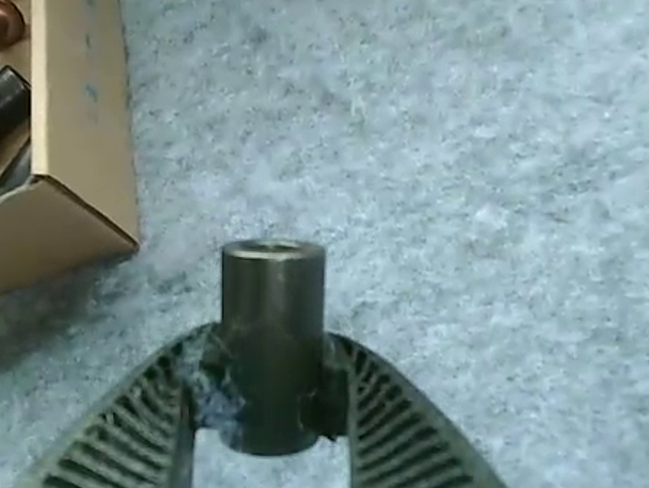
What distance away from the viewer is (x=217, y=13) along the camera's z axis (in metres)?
0.246

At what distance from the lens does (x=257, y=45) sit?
23.4cm

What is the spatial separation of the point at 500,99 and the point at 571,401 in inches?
3.55

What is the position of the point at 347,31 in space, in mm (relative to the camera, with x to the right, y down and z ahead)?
(8, -74, 225)

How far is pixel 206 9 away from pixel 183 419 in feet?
0.620

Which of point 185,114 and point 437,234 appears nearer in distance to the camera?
point 437,234

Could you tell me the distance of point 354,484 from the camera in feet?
0.292

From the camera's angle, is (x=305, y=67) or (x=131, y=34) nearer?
(x=305, y=67)

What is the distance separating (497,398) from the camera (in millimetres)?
167

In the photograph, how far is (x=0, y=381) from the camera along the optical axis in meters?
0.210

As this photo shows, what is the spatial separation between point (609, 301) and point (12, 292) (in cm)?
18.6

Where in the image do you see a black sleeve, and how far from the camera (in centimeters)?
(269, 334), 10.6 centimeters

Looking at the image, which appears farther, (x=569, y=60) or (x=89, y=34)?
(x=89, y=34)

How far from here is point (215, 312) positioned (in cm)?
19.8

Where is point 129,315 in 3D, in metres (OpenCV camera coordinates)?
(-0.061, 0.023, 0.206)

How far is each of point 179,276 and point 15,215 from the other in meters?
0.051

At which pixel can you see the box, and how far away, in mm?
(79, 47), 211 mm

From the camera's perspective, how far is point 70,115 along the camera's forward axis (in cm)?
19.2

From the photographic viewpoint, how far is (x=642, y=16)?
0.197 metres
